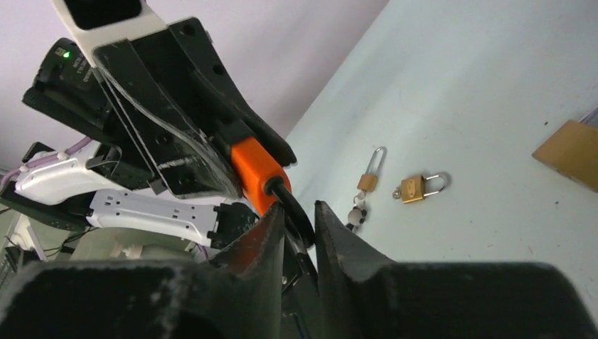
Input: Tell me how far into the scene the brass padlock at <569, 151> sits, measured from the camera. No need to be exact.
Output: 303 mm
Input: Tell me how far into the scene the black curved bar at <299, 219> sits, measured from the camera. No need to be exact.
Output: 133 mm
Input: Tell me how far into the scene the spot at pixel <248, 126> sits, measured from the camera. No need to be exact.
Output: 161 mm
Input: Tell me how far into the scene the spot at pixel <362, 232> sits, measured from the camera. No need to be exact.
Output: 480 mm
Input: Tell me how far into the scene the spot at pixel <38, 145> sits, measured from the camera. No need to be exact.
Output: 438 mm
